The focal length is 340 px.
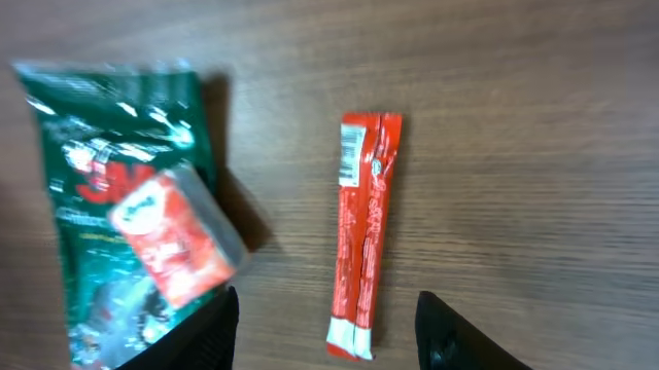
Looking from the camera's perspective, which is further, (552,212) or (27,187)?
(27,187)

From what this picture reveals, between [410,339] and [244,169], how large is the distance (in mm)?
148

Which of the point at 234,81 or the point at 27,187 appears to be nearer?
the point at 234,81

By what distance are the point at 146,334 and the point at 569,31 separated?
0.312 meters

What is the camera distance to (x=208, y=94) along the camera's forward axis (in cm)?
20.6

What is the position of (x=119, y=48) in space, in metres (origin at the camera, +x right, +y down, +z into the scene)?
(-0.135, -0.088, 0.216)

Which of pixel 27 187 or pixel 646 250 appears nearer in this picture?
pixel 646 250

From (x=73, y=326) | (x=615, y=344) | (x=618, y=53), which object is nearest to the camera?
(x=618, y=53)

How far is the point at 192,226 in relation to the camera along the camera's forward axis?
7.39 inches

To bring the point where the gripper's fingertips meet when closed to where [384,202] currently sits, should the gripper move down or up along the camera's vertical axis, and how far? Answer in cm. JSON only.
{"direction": "up", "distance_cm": 2.5}

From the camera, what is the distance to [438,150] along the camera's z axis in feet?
0.584

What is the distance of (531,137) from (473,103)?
33mm

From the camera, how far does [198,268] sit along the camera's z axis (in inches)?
7.41

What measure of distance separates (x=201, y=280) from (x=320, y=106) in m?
0.120

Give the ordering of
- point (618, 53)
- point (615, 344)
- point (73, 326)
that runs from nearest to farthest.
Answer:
point (618, 53) < point (615, 344) < point (73, 326)

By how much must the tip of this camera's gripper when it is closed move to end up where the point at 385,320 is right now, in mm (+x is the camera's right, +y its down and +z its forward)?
(37, 50, 113)

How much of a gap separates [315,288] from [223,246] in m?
0.065

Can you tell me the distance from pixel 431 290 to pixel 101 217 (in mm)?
223

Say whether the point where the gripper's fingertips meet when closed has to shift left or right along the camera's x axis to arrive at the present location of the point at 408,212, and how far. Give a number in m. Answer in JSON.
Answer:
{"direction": "right", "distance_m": 0.047}

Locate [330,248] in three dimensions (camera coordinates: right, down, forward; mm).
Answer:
(2, 40, 207)

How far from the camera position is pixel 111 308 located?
0.788 ft

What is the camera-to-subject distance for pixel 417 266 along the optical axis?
194 millimetres

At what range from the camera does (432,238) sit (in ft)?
0.619

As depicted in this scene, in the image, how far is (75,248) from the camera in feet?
0.790

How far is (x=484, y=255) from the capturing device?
0.183 m

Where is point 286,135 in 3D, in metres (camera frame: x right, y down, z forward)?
(-0.024, -0.029, 0.198)

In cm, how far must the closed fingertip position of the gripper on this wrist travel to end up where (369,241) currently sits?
9.3
